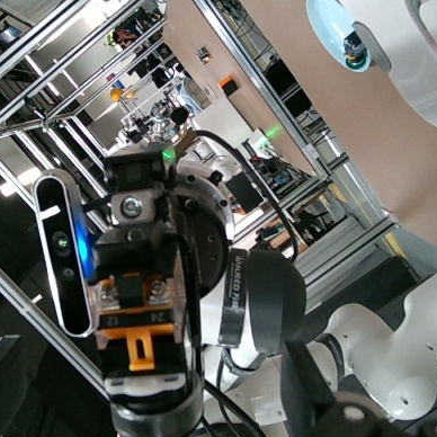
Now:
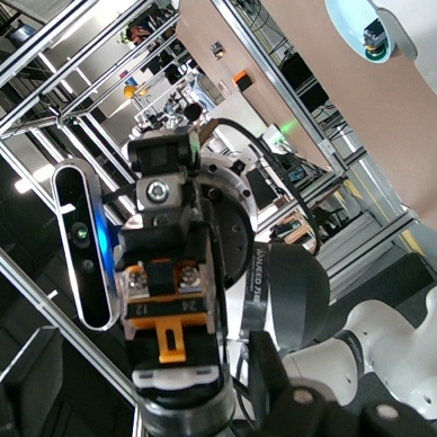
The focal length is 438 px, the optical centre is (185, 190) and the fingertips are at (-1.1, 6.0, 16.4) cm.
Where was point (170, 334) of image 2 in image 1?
[139, 344]
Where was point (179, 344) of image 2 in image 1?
[148, 353]
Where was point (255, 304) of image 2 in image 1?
[233, 310]
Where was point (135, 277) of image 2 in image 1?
[107, 290]
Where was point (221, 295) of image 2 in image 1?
[194, 304]
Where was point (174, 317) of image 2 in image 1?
[143, 327]
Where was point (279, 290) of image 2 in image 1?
[257, 295]
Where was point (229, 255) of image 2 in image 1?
[204, 264]
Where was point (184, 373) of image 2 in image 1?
[152, 380]
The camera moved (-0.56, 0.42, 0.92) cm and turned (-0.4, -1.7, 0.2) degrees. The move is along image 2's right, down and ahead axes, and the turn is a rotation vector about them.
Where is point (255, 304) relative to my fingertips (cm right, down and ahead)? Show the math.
In image 1: (233, 310)
Lens distortion: small
With the camera's turn undone = (233, 310) rotated by (0.4, 1.7, -0.2) degrees = (247, 307)
Disparity in x = 247 - 255 = -8 px, too small to triangulate
Depth by eye ≈ 37.7 cm
Right of the camera = (x - centre x) · depth / focal length = (255 - 185) · 37.7 / 438 = 6.0 cm
Down from the camera = (y - centre y) · depth / focal length = (304 - 190) · 37.7 / 438 = 9.8 cm
From the fingertips = (right, down, depth) - fingertips = (6.0, 9.8, 37.7) - (-1.1, 6.0, 16.4) = (7.1, 3.8, 21.3) cm
Would the fingertips close on that exact spot? no
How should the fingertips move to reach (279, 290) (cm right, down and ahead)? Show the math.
In image 1: (257, 295)
Lens distortion: small
With the camera's turn undone = (257, 295) rotated by (0.4, 1.7, -0.2) degrees = (271, 292)
Disparity in x = 271 - 279 = -8 px, too small to triangulate
Depth by eye ≈ 37.6 cm
Right of the camera = (x - centre x) · depth / focal length = (279 - 185) · 37.6 / 438 = 8.1 cm
Down from the camera = (y - centre y) · depth / focal length = (290 - 190) · 37.6 / 438 = 8.6 cm
From the fingertips = (right, down, depth) - fingertips = (8.1, 8.6, 37.6) - (-1.1, 6.0, 16.4) = (9.2, 2.6, 21.2) cm
Would the fingertips close on that exact spot? no
